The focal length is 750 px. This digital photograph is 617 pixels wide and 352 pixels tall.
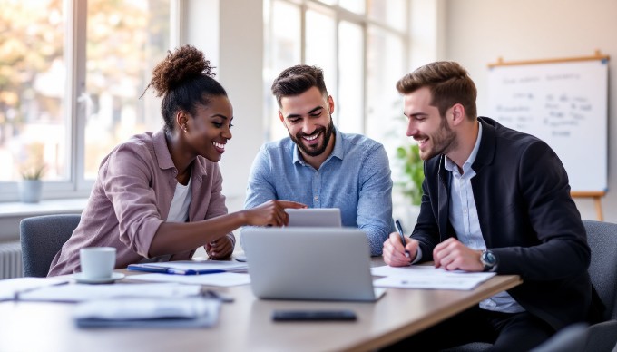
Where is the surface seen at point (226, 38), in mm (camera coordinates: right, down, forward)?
(-457, -766, 4156)

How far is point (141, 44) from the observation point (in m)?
4.09

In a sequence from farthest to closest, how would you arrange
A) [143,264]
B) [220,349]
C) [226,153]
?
[226,153]
[143,264]
[220,349]

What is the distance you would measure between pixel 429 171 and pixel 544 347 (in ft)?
4.90

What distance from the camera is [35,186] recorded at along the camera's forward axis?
3.38 metres

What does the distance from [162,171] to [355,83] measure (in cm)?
416

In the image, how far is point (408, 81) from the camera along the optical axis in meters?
2.34

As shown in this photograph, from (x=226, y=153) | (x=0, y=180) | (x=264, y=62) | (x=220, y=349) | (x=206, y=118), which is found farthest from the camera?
(x=264, y=62)

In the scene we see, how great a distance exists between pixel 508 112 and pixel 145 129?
134 inches

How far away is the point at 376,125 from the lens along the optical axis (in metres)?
6.75

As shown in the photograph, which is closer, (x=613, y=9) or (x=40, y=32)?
(x=40, y=32)

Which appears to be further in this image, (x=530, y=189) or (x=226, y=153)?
(x=226, y=153)

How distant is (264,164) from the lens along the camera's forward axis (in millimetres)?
2846

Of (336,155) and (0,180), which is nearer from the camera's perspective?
(336,155)

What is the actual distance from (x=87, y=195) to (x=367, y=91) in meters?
3.35

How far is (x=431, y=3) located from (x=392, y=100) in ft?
3.08

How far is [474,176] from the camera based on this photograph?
7.36 feet

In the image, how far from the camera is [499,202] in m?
2.19

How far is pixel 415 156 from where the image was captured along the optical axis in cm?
625

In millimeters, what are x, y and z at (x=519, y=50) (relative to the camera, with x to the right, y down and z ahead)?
(1828, -1089, 6465)

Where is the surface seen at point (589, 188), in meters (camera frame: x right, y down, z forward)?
(2.24, 0.10, 5.95)

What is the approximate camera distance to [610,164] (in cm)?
603

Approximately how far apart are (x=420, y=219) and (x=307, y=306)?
3.41ft
